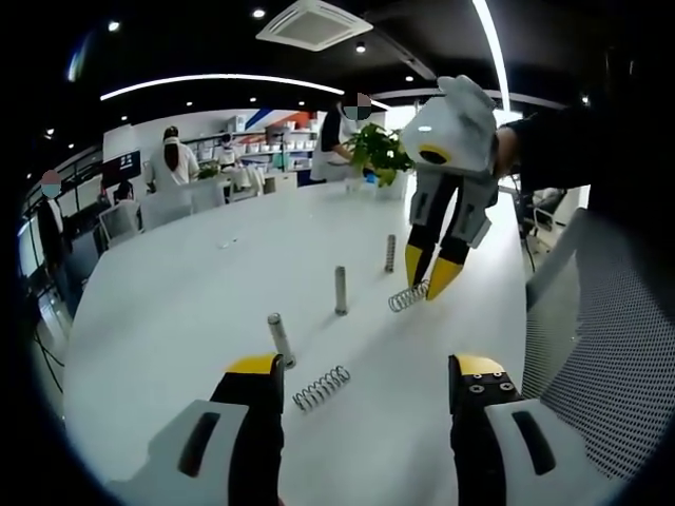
- Need depth of pixel [437, 115] from the camera. (in cm) Leave out the unit.
= 13.4
- What is the depth value of the loose spring located at [322, 389]? (in cm) Leave out the unit.
= 16.3
- how much farther is pixel [332, 72] compared to pixel [460, 260]
(in cm) Leave out the unit.
= 266.2
- How far are the loose spring located at [322, 389] and pixel [437, 115] from each other? (in cm) Leave out the unit.
= 23.7
- For the log: distance between pixel [460, 260] and pixel [411, 349]? (in cm) Leave out the unit.
= 9.8
- Distance of pixel [381, 338] from the lens? (in cm) Leave out the unit.
= 21.9
- Say which is more distant from the camera: pixel [420, 387] or pixel [411, 349].
= pixel [411, 349]
